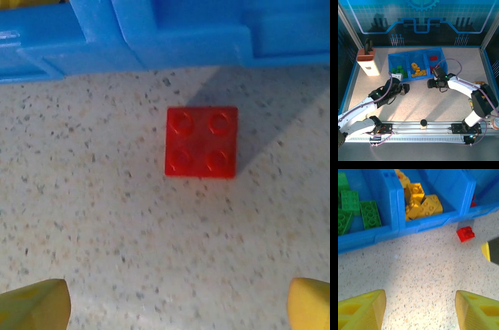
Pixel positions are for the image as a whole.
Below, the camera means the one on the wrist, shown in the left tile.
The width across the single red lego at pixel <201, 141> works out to 3.1 cm.
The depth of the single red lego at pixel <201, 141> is 12.8 cm.
